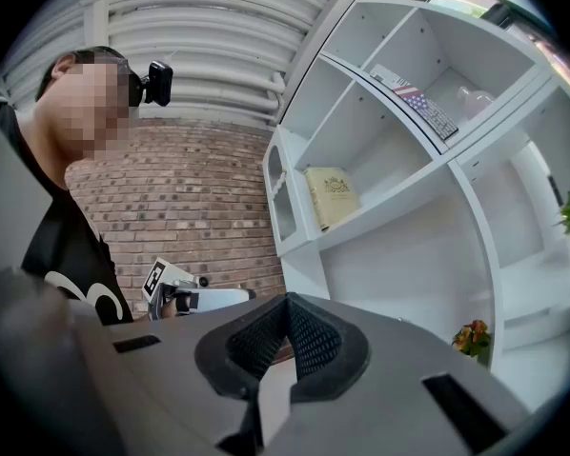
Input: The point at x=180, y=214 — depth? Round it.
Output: 71 centimetres
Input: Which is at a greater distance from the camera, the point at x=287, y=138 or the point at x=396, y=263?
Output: The point at x=287, y=138
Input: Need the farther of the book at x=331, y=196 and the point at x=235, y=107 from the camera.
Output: The point at x=235, y=107
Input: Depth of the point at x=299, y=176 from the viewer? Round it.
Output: 58 centimetres
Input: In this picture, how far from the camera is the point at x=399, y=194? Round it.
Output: 24 centimetres
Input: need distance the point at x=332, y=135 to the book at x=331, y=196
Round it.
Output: 23 centimetres
